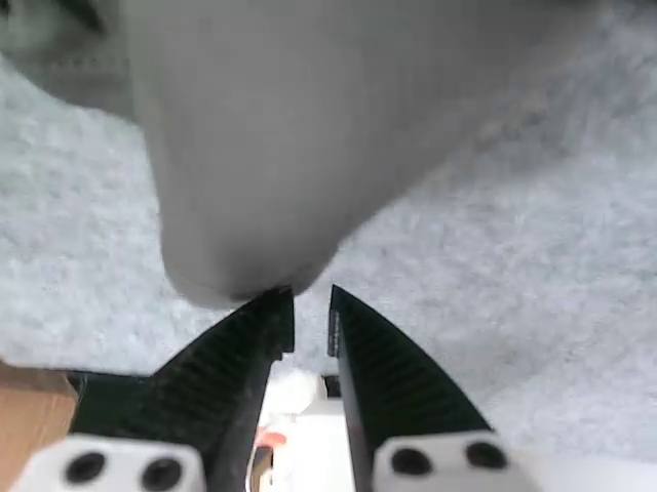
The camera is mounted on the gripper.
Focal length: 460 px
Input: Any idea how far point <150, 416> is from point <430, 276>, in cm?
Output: 11.0 cm
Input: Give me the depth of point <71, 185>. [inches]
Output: 5.4 in
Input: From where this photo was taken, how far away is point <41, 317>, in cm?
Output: 19.4 cm
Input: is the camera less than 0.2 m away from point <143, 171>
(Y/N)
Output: Y
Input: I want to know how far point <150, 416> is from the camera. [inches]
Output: 3.3 in
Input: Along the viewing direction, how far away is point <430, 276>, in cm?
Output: 16.8 cm
